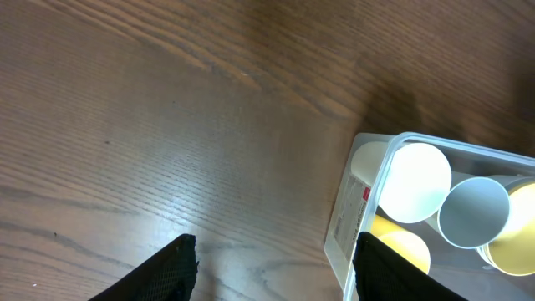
fingertips—the yellow cup at pixel (404, 242) distance?
a. 0.791 m b. 0.524 m c. 0.347 m d. 0.230 m
=> d
The gripper tips — how far from the container at pixel (461, 271)?
a. 0.302 m b. 0.436 m
=> b
